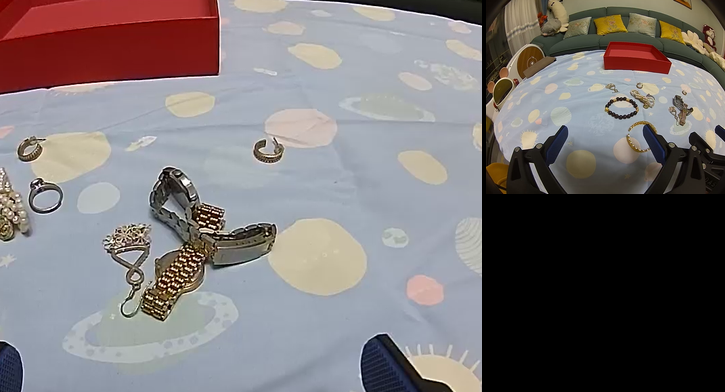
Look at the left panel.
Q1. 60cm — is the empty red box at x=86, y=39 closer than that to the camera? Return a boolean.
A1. True

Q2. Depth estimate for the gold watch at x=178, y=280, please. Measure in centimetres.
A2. About 17.7cm.

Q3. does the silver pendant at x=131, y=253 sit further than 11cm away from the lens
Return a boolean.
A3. True

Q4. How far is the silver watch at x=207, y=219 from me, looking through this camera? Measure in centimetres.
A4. About 19.3cm.

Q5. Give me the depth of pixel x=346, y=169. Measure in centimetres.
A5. About 24.1cm.

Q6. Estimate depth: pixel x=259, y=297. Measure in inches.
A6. About 7.0in.

